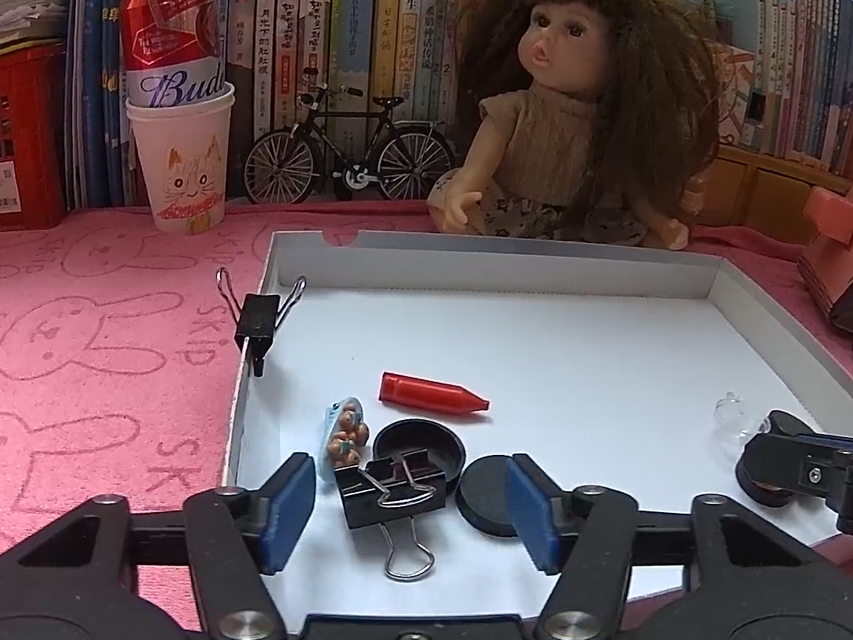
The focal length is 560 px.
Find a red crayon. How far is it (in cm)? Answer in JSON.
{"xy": [406, 390], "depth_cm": 23.1}
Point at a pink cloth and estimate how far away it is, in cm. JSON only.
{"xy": [30, 374], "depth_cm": 22.5}
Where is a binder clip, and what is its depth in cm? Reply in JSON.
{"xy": [258, 320], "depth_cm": 22.0}
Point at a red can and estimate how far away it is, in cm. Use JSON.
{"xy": [166, 15], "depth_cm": 27.9}
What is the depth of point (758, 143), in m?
0.459
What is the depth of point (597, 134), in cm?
34.9
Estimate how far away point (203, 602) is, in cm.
6.3
